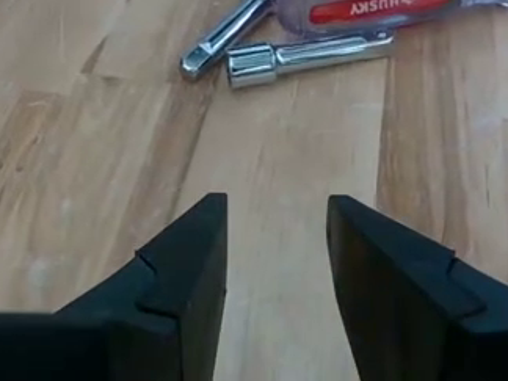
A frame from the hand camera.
Straight-line range from the fingertips to the chrome socket at pixel column 312, row 61: 0.113 m.
